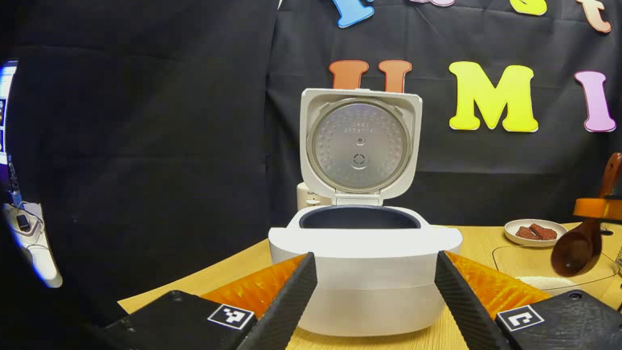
Prompt: nearer the camera? the rice cooker at (365, 268) or point (270, 59)
Response: The rice cooker at (365, 268).

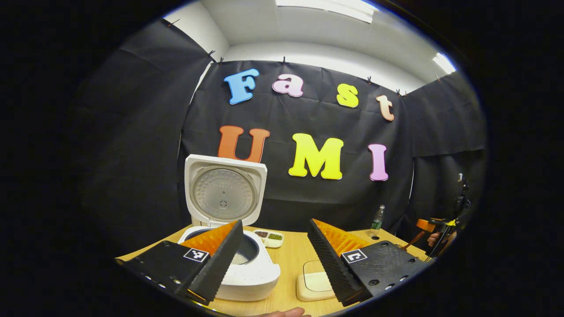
Prompt: nearer the camera? the small white divided dish at (269, 238) or the pale wooden table at (291, 257)
Response: The pale wooden table.

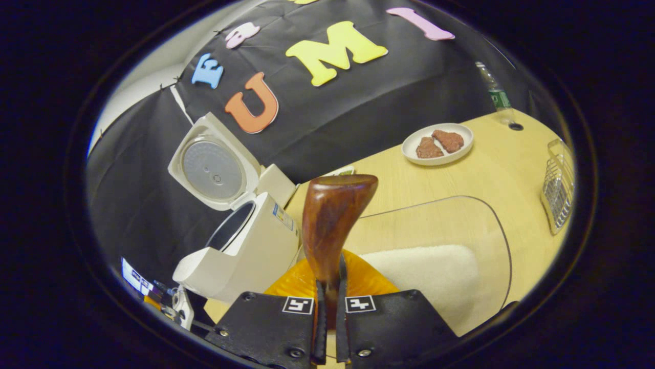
Prompt: nearer the camera? the wooden spoon at (332, 225) or point (282, 198)
Response: The wooden spoon at (332, 225).

